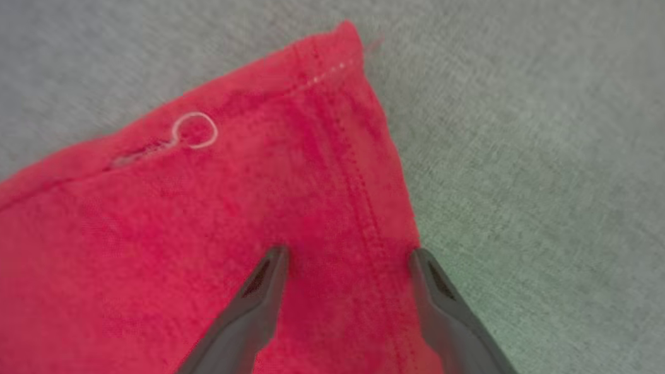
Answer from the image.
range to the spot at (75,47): 4.3 inches
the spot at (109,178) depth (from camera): 4.2 inches
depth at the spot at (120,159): 4.2 inches
